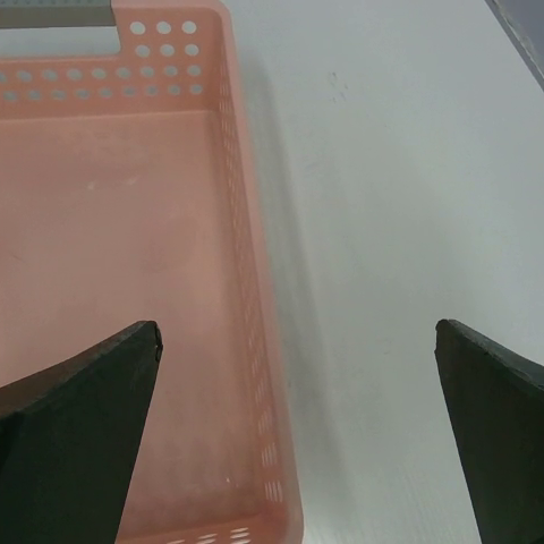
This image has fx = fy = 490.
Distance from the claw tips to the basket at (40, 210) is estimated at 229 mm.
